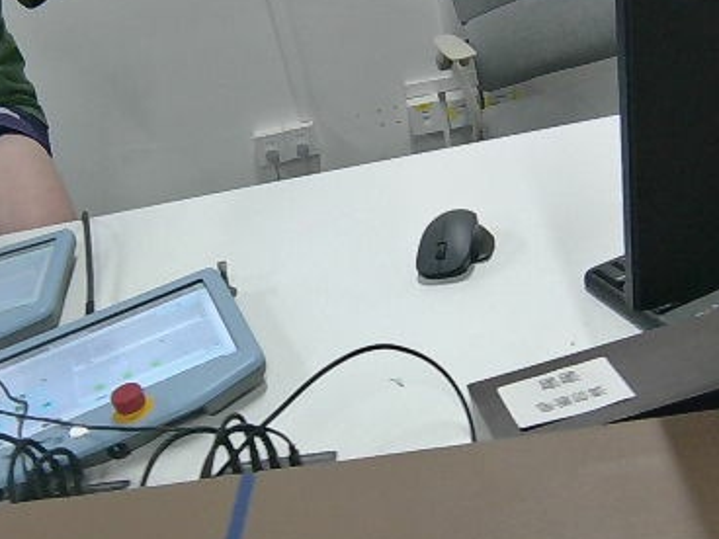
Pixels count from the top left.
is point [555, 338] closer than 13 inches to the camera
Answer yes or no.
no

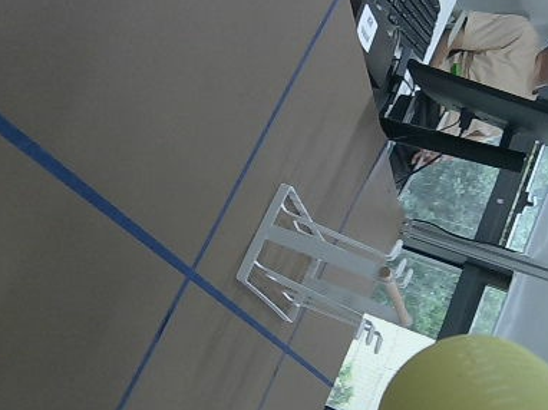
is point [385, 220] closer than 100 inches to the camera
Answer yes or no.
yes

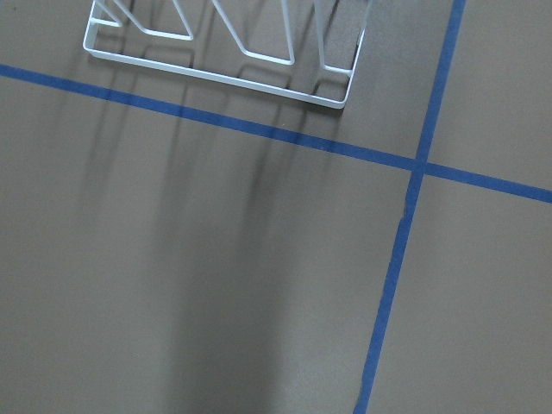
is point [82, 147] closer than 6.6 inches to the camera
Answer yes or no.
no

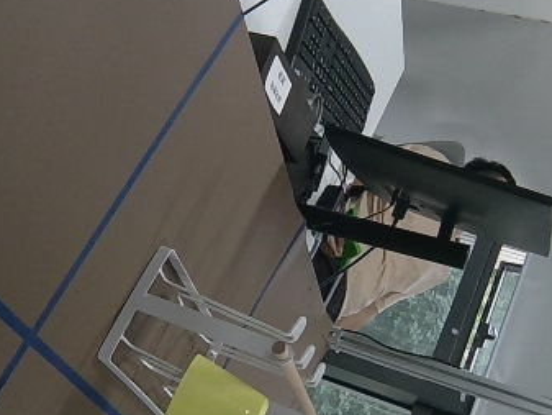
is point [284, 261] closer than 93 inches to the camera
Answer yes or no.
yes

